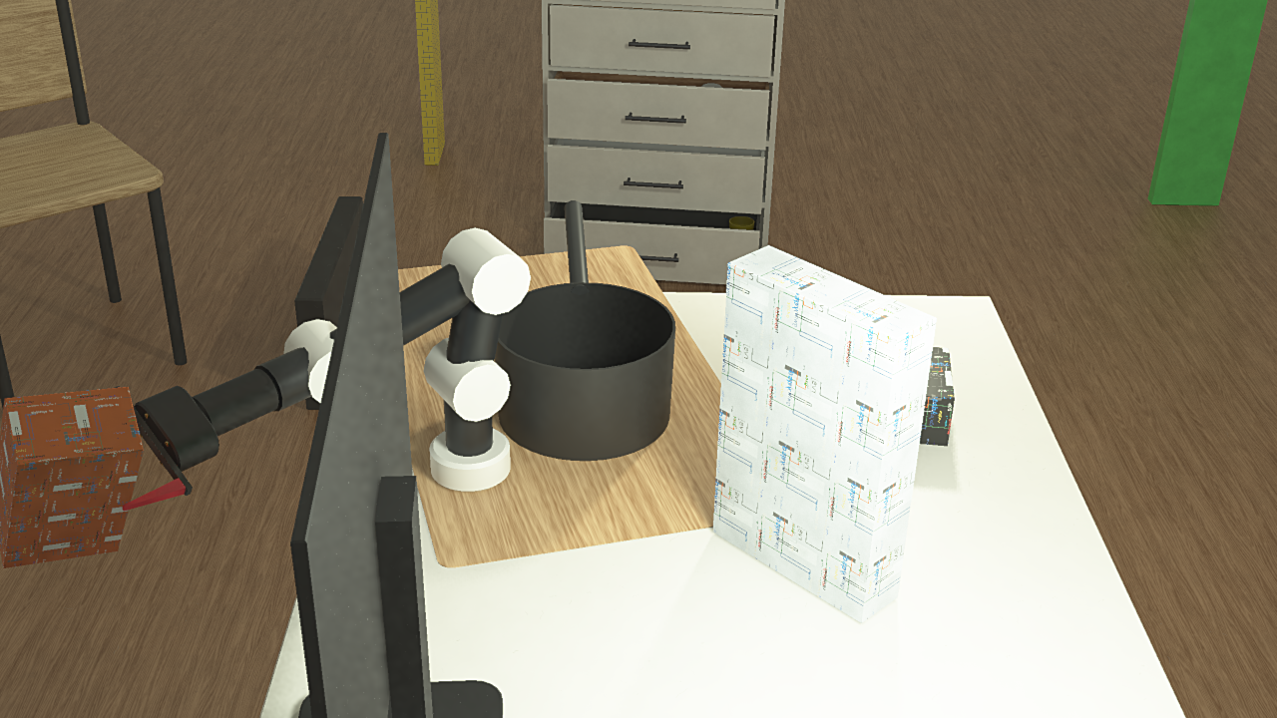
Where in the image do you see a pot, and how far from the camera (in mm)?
(586, 340), 1711 mm

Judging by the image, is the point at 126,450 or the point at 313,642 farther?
the point at 126,450

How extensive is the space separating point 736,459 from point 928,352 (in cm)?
24.0

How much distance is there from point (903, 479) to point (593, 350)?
0.526 meters

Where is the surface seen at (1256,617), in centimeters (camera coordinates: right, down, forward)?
(110.9, 46.4, 261.5)

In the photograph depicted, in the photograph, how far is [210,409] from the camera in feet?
4.459

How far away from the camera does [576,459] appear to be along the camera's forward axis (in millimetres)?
1565

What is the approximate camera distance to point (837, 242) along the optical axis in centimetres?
394.0

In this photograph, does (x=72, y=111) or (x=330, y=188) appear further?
(x=72, y=111)

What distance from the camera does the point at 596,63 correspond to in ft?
11.698

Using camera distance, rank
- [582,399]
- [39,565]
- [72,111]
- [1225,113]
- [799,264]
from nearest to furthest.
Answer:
1. [799,264]
2. [582,399]
3. [39,565]
4. [1225,113]
5. [72,111]

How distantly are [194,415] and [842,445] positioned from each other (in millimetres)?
595

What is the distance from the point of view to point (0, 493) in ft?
4.210

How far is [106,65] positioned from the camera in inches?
199.72

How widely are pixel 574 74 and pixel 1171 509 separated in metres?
1.809

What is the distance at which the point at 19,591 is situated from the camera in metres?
2.611

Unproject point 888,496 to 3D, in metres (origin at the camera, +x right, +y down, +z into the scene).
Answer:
(0.220, 0.121, 1.286)

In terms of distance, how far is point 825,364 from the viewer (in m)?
1.263
